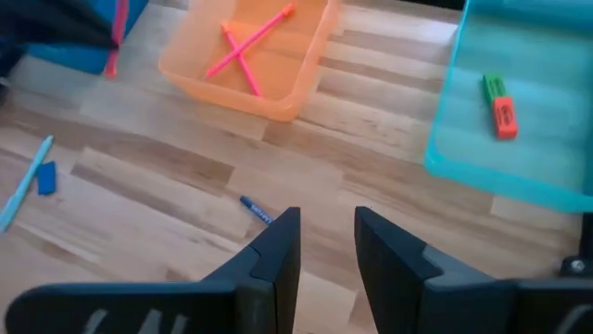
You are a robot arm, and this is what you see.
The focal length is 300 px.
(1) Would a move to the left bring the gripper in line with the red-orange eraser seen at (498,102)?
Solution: nope
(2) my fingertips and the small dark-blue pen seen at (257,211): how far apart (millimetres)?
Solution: 271 mm in a straight line.
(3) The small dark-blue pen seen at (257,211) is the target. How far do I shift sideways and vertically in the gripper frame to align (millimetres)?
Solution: The gripper should go 68 mm to the left and 123 mm down.
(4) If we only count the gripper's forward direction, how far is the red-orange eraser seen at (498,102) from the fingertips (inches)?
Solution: It's 10.8 in.
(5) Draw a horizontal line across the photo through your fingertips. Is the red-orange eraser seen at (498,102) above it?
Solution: Yep.
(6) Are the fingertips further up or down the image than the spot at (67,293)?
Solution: The fingertips are further up in the image.
